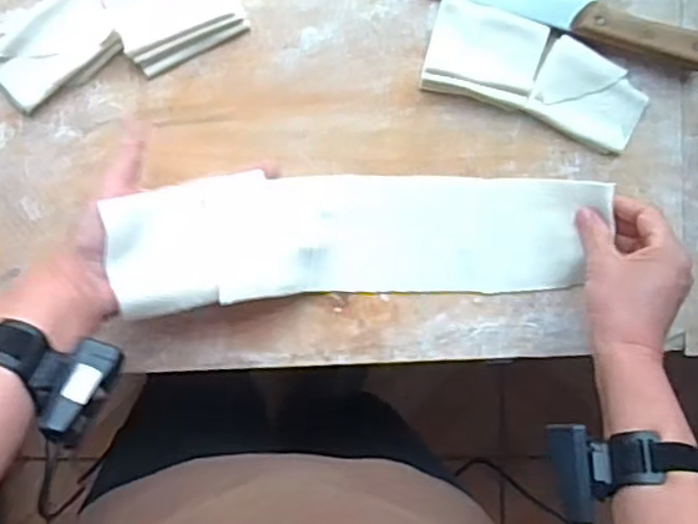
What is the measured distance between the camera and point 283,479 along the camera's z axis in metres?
0.590

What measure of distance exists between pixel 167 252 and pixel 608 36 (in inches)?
16.33

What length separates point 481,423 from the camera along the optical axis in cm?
155.4

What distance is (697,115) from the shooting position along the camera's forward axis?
2.164 ft

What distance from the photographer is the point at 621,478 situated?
0.534m

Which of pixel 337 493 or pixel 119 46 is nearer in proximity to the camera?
pixel 337 493

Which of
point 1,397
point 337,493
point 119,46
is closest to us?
point 1,397

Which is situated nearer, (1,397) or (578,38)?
(1,397)

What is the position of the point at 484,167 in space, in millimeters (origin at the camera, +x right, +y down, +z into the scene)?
(121, -86, 661)

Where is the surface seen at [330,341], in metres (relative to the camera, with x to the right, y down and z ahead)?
(-0.016, 0.069, 0.671)

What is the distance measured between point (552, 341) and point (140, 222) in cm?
38.1

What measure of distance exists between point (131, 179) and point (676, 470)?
45.6 centimetres

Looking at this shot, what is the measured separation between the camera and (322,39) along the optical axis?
65.0 centimetres

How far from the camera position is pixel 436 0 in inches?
25.55

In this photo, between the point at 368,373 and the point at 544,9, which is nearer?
the point at 544,9

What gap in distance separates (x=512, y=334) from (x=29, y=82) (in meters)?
0.481

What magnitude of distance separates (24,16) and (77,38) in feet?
0.182

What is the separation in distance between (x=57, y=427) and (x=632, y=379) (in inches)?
15.71

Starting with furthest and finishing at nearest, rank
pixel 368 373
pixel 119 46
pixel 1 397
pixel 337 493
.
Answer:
pixel 368 373 > pixel 119 46 > pixel 337 493 > pixel 1 397

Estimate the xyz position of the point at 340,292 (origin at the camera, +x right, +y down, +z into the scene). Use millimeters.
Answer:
(-7, 26, 668)

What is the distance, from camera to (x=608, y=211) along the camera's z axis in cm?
63.2

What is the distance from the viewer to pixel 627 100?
2.157 ft

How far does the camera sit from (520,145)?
662 mm
